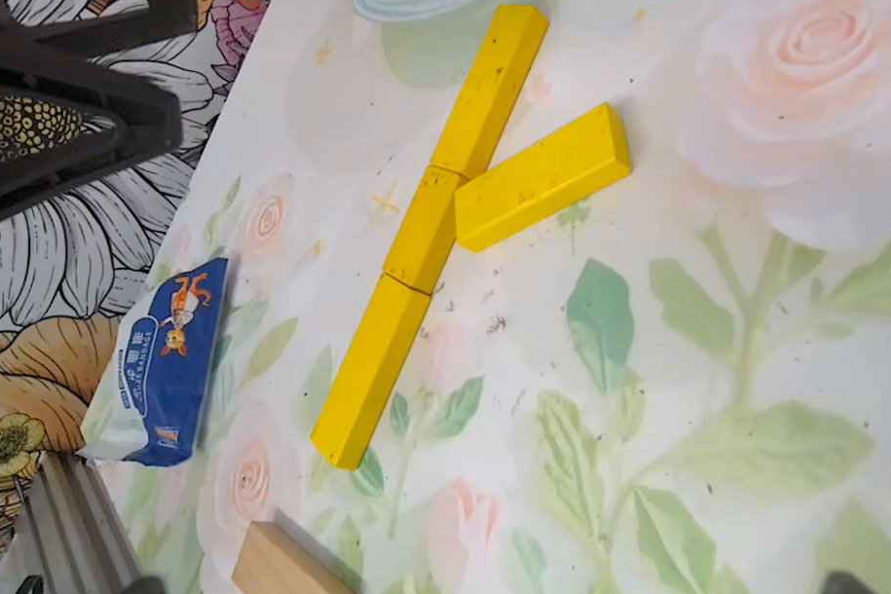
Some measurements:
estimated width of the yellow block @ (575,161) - 0.032 metres
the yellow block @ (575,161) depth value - 0.290 metres
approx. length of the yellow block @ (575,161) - 0.092 metres
